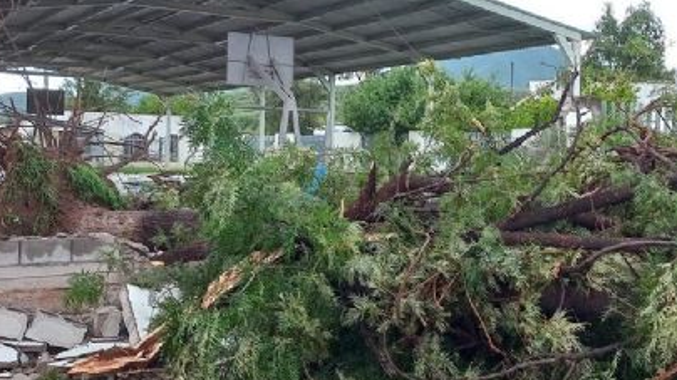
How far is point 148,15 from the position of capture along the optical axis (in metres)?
13.6

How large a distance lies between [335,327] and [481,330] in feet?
2.29

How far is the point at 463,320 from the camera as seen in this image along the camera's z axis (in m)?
4.06

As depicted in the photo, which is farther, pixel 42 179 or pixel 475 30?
pixel 475 30

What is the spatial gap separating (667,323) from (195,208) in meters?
2.41

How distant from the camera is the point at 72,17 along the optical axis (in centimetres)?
1331

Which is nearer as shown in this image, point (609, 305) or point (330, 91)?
point (609, 305)

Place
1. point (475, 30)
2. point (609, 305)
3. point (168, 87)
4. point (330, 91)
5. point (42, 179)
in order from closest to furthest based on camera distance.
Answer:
point (609, 305)
point (42, 179)
point (475, 30)
point (330, 91)
point (168, 87)

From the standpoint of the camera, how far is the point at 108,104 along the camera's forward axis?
815cm

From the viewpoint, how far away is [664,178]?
415cm

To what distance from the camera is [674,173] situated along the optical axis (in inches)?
167

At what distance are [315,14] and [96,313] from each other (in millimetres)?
7882

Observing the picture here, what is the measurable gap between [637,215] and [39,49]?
48.0 feet

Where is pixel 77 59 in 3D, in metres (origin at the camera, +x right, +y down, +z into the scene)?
(-5.76, -2.89, 18.05)

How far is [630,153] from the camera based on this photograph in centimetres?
444

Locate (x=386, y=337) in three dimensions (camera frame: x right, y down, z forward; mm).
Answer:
(230, 708, 4020)

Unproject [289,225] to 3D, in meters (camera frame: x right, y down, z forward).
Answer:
(-0.23, 0.16, 3.83)

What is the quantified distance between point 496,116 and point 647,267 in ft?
3.62

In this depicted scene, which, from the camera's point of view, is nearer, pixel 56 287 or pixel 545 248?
pixel 545 248

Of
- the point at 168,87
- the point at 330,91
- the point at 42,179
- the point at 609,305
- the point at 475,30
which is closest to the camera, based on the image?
the point at 609,305

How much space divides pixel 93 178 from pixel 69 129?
508mm

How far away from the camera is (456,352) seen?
4.01m

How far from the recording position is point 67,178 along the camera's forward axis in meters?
7.00
